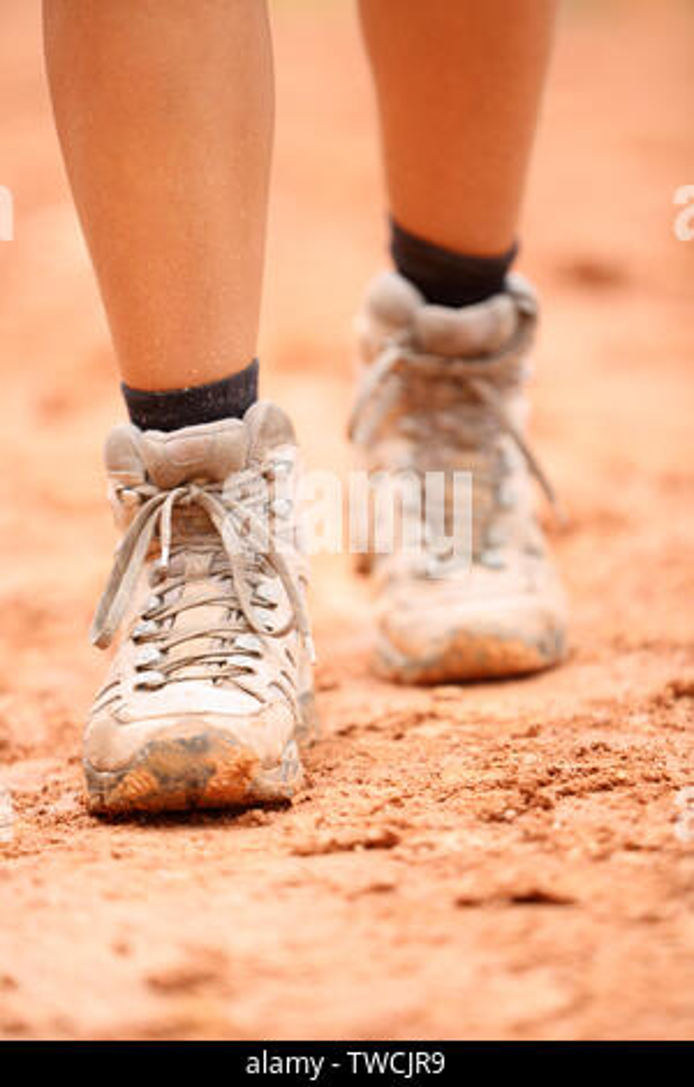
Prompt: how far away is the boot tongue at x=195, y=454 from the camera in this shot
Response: approximately 82.8 cm

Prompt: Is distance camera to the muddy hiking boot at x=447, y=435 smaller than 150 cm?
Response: yes

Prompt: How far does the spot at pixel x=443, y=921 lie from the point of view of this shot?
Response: approximately 65.6 cm

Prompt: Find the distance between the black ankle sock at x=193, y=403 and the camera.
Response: approximately 84.1 cm

